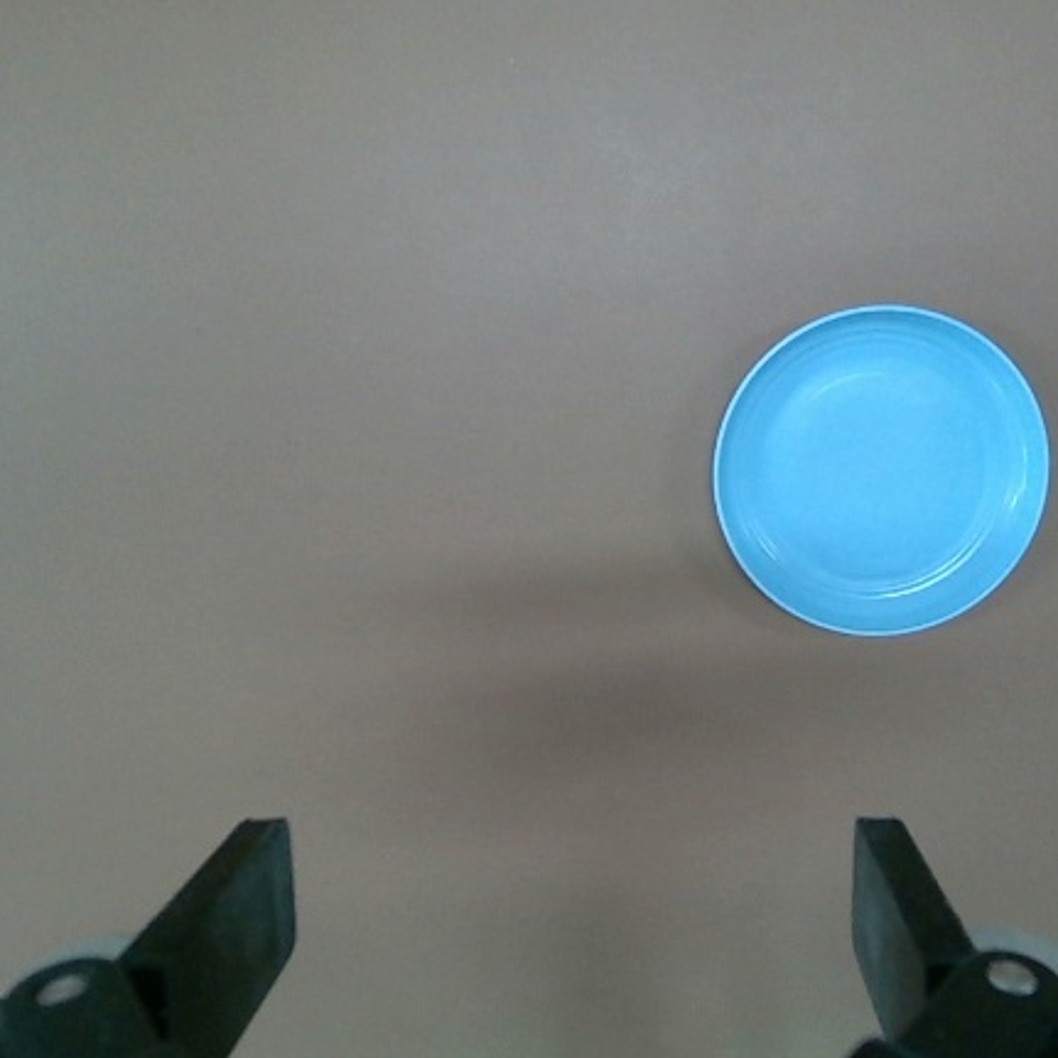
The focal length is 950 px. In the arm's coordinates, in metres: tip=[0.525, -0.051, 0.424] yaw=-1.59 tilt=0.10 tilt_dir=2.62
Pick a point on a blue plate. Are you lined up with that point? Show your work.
Blue plate: pixel (882, 445)
Spot straight below the gripper: (651, 461)
Offset right in the picture ≈ 0.140 m
Offset up in the picture ≈ 0.008 m
Picture right, in the arm's axes = (cos(yaw), sin(yaw)) = (cos(-1.59), sin(-1.59)) = (-0.019, -1.000)
Picture up, in the arm's axes = (-sin(yaw), cos(yaw)) = (1.000, -0.019)
Move = offset right * picture right + offset up * picture up = 0.140 * (-0.019, -1.000) + 0.008 * (1.000, -0.019) = (0.005, -0.140) m
Target = tip + move = (0.525, -0.051) + (0.005, -0.140) = (0.530, -0.191) m
Distance to move = sqrt(0.005^2 + (-0.140)^2) = 0.140 m
Lined up (within 0.02 m)? 0.140 >= 0.02, so no
